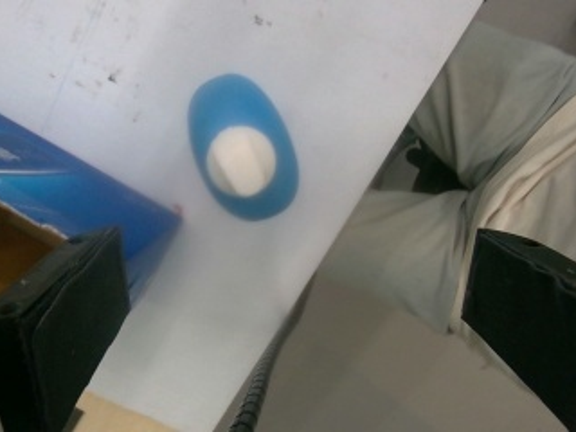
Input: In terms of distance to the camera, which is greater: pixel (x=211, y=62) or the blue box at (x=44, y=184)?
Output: Pixel (x=211, y=62)
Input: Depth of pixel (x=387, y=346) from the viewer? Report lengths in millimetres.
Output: 1097 millimetres
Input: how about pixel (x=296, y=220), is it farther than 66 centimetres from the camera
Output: Nope
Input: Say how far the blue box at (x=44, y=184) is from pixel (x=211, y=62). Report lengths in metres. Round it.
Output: 0.18 metres
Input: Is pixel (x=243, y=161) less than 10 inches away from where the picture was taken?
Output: Yep
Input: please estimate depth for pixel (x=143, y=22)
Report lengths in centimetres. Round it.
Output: 35 centimetres
